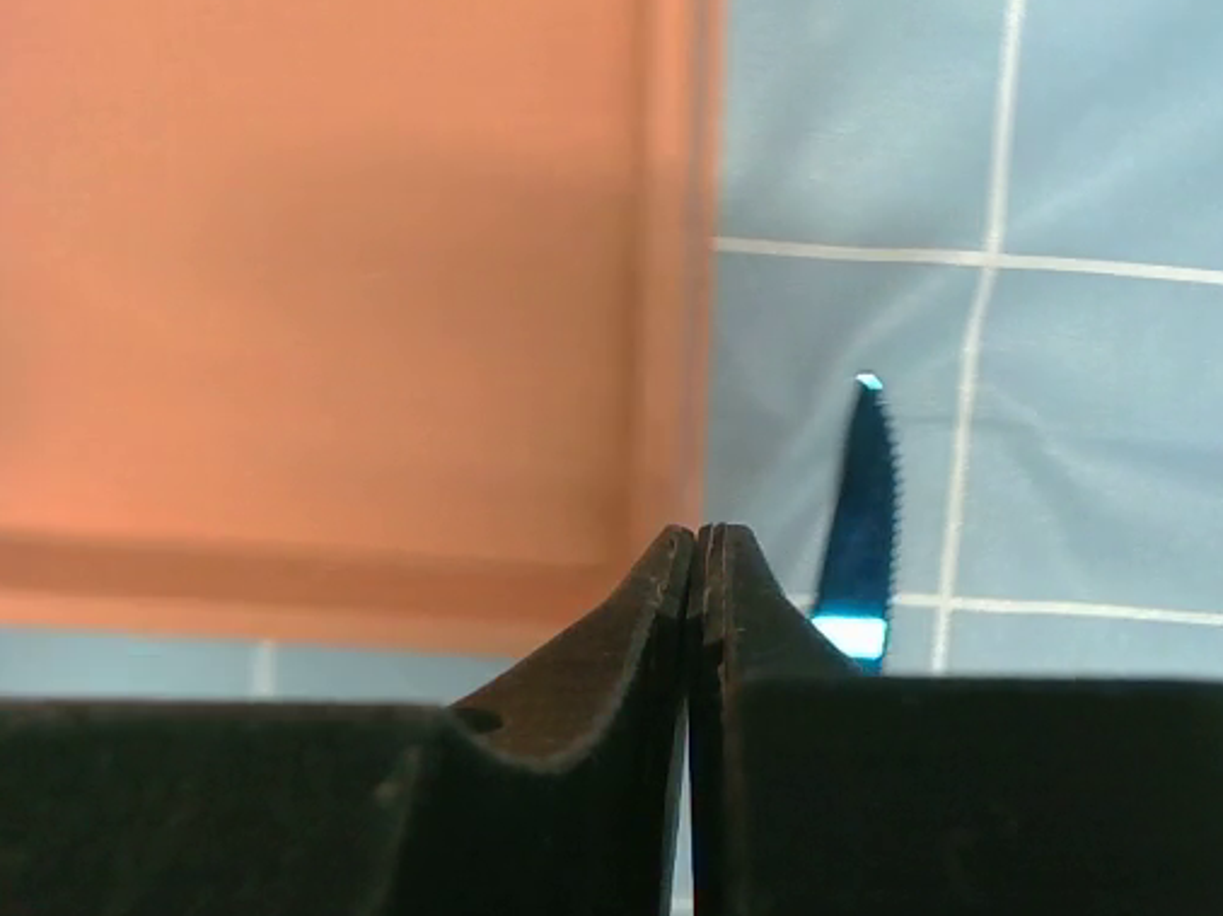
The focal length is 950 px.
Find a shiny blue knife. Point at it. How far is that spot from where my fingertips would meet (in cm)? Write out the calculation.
Where the fingertips would meet: pixel (696, 541), depth ~ 14.9 cm
Shiny blue knife: pixel (851, 612), depth ~ 22.5 cm
Forward = object depth - fingertip depth = 22.5 - 14.9 = 7.6 cm
Right of the fingertips ~ 3.3 cm
Down from the fingertips ~ 2.5 cm
Straight-line distance = sqrt(forward**2 + right**2 + down**2) = sqrt(7.6**2 + 3.3**2 + 2.5**2) = 8.7 cm
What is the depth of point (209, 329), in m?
0.197
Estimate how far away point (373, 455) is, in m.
0.202
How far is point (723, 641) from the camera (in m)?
0.094
